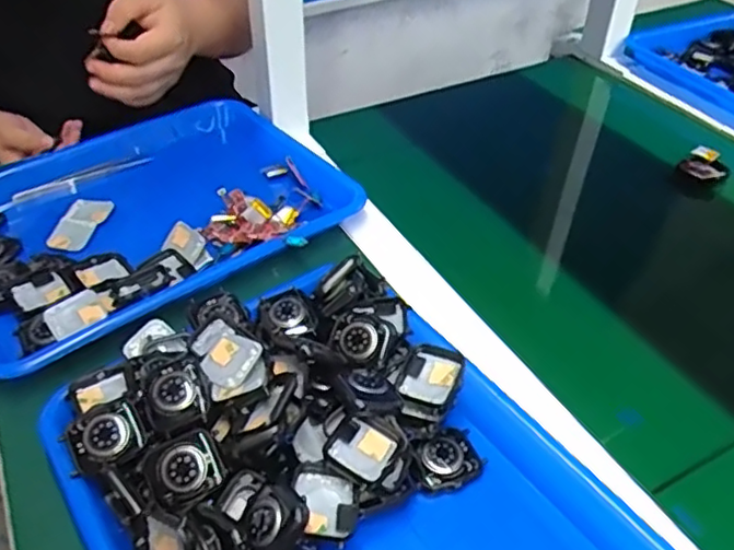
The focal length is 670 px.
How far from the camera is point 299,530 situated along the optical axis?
33.5 cm

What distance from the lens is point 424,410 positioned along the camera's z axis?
1.341 feet

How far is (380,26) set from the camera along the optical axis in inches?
54.26

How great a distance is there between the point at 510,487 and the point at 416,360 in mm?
94

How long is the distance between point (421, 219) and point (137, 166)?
0.337m

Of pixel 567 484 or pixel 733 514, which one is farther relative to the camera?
pixel 733 514

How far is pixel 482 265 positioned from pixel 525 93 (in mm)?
230

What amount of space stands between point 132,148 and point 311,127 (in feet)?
0.604

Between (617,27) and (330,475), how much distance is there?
676 mm

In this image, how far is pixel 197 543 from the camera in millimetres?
328

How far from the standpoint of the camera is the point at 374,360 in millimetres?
432

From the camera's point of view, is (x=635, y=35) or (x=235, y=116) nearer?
(x=235, y=116)

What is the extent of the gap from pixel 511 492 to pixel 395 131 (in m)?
0.496

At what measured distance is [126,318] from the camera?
469mm

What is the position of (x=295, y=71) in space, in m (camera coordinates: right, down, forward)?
(-0.069, -0.198, 0.644)

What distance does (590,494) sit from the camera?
0.389 metres

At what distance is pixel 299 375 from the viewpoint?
0.397 meters

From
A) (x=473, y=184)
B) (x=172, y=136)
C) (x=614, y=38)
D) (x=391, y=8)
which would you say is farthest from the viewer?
(x=391, y=8)

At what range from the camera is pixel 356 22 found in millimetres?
1323

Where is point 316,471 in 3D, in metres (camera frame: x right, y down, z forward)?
(-0.029, 0.111, 0.375)

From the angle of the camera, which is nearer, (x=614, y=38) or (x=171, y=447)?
(x=171, y=447)

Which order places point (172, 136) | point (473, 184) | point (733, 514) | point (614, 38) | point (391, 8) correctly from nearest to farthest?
point (733, 514), point (172, 136), point (614, 38), point (473, 184), point (391, 8)

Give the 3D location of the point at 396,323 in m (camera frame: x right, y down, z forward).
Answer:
(0.020, 0.033, 0.460)
